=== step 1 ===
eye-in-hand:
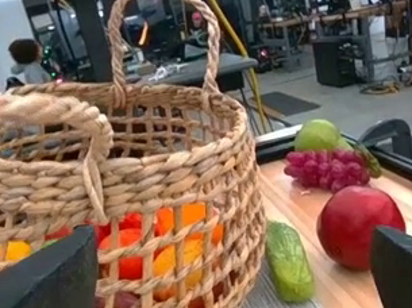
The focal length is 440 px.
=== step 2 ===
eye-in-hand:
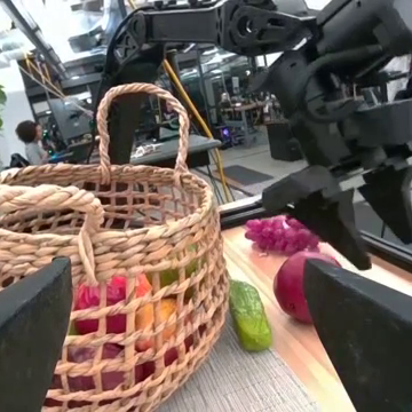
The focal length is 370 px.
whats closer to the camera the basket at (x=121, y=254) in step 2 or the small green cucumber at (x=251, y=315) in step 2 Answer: The basket.
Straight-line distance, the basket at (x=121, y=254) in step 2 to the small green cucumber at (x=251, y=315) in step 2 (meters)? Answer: 0.218 metres.
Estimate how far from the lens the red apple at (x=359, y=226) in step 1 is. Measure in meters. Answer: 0.405 metres.
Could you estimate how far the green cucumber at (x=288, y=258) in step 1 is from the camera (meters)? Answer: 0.408 metres.
